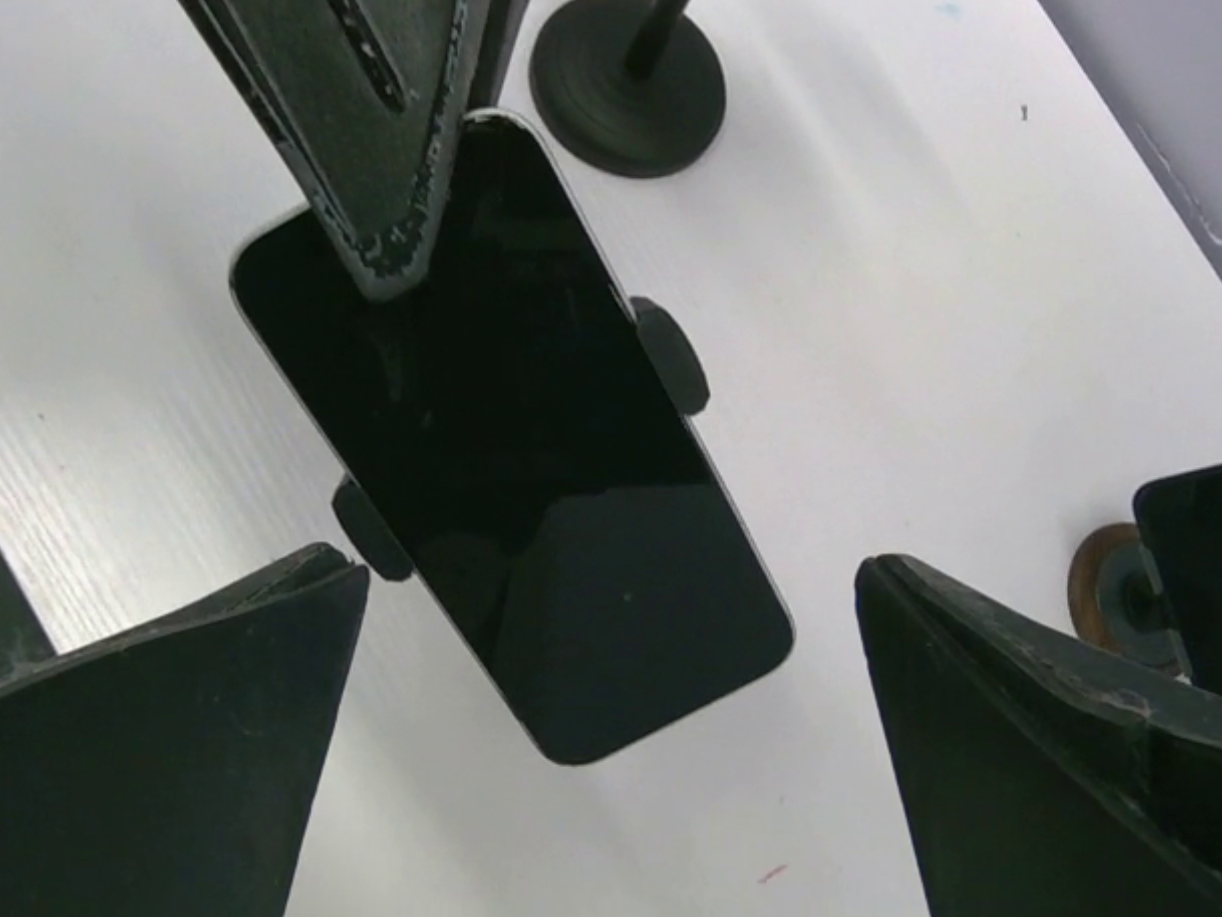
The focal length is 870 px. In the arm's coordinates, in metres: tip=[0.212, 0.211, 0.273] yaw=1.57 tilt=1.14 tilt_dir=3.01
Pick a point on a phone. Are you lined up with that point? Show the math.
Phone: at (476, 388)
Where the gripper would land, going straight down: (549, 578)
Gap right in the image ≈ -0.020 m
Gap up in the image ≈ 0.038 m
Image right, in the arm's axes = (cos(yaw), sin(yaw)) = (cos(1.57), sin(1.57)) = (0.001, 1.000)
Image up, in the arm's axes = (-sin(yaw), cos(yaw)) = (-1.000, 0.001)
Move = gap right · image right + gap up · image up = -0.020 · (0.001, 1.000) + 0.038 · (-1.000, 0.001) = (-0.038, -0.020) m
Target = tip + move = (0.212, 0.211) + (-0.038, -0.020) = (0.174, 0.191) m
Length of the move = √((-0.038)² + (-0.020)²) = 0.043 m
Lined up (within 0.02 m)? 0.043 ≥ 0.02, so no
